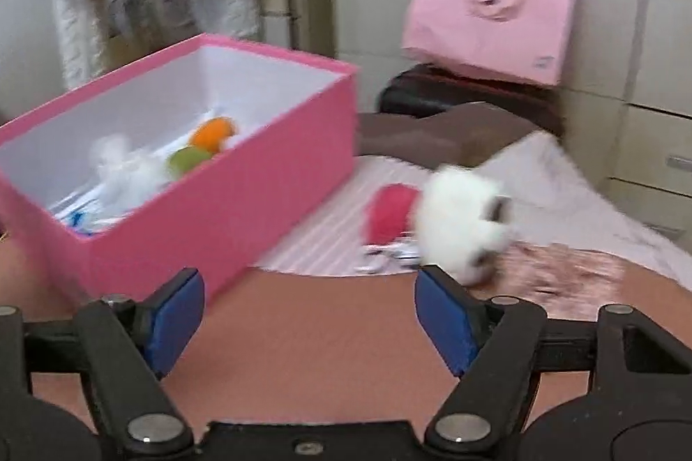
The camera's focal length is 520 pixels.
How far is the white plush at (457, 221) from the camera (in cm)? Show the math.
Actual size: about 6.9 cm
Edges: (418, 200), (505, 247)
Size in pixels = sqrt((505 - 418)^2 + (247 - 200)^2) = 99 px
Depth = focal length * actual size / size in pixels = 520 * 6.9 / 99 = 36.2 cm
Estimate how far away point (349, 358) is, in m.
0.318
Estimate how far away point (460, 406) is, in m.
0.060
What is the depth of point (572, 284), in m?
0.297
